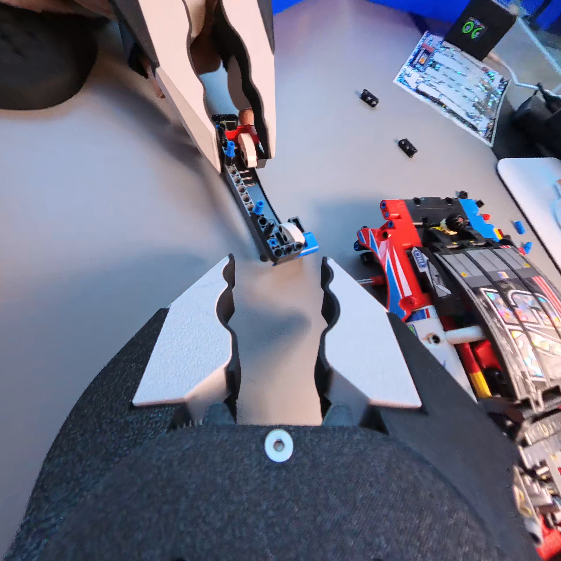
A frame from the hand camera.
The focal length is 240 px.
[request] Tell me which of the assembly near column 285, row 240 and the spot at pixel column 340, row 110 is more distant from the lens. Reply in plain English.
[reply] Of the assembly near column 285, row 240 and the spot at pixel column 340, row 110, the one sitting further away is the spot at pixel column 340, row 110.
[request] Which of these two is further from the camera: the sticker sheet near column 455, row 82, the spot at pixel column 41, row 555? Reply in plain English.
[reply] Of the sticker sheet near column 455, row 82 and the spot at pixel column 41, row 555, the one farther from the camera is the sticker sheet near column 455, row 82.
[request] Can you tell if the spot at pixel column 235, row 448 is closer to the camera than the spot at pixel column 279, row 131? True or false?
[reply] true
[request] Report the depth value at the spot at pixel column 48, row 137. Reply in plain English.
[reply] The scene depth at the spot at pixel column 48, row 137 is 17.2 cm.
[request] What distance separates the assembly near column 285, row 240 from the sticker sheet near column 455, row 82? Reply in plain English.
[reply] The actual distance between the assembly near column 285, row 240 and the sticker sheet near column 455, row 82 is close to 41.7 cm.
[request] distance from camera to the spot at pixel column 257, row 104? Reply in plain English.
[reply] In camera coordinates, the spot at pixel column 257, row 104 has a depth of 17.1 cm.
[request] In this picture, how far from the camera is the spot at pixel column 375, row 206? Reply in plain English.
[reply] The camera is separated from the spot at pixel column 375, row 206 by 23.0 cm.
